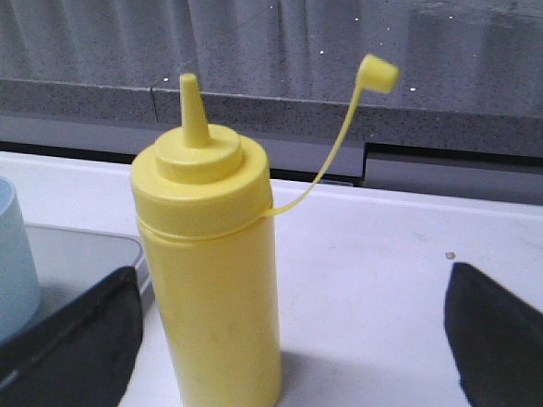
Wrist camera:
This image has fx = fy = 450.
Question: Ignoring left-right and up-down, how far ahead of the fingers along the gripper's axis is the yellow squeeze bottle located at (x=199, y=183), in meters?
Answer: The remaining forward travel before the fingers are even with the yellow squeeze bottle located at (x=199, y=183) is 0.075 m.

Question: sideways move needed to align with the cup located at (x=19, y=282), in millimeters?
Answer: Taken left-right from the claw, the cup located at (x=19, y=282) is located 166 mm to the left.

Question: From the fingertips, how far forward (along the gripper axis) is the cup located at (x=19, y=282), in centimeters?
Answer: The approach-axis offset between the TCP and the cup located at (x=19, y=282) is 13.3 cm.

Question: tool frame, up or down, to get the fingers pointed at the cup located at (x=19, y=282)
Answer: For pointing at the cup located at (x=19, y=282), the required vertical shift in the gripper's own frame is down.

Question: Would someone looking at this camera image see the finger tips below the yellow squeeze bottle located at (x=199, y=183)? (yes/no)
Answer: Yes.

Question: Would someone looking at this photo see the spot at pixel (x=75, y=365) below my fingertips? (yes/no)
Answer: Yes.

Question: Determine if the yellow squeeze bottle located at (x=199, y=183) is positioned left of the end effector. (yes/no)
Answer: Yes.

